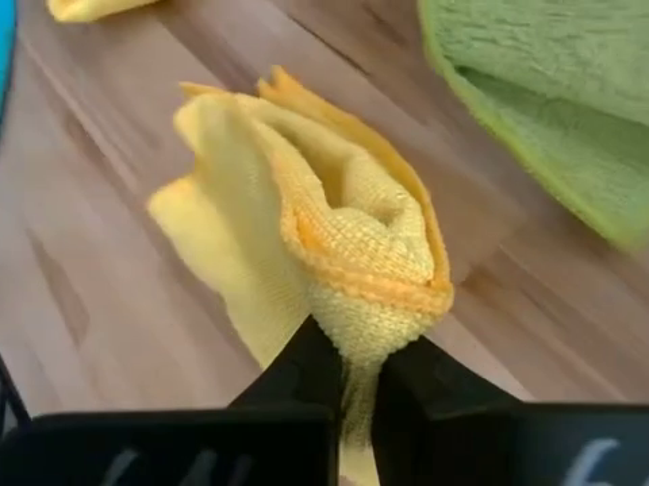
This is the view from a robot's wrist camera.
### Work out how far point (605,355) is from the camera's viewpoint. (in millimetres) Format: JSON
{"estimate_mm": 141}

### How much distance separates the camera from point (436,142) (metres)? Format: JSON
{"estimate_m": 0.164}

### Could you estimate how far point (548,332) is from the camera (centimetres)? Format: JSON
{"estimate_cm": 14.8}

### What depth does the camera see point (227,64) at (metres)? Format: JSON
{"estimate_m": 0.212}

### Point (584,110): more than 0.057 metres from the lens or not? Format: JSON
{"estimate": true}

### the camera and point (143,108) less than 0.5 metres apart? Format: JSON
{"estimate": true}

